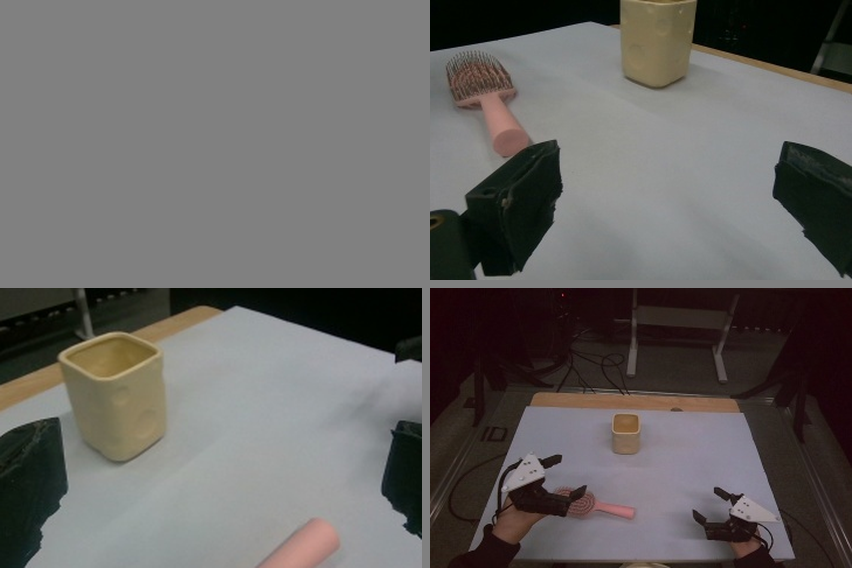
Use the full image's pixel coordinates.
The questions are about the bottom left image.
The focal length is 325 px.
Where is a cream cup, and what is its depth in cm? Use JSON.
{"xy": [115, 394], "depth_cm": 29.0}
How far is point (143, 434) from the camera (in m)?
0.345
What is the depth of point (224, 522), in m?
0.297
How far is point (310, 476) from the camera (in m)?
0.340
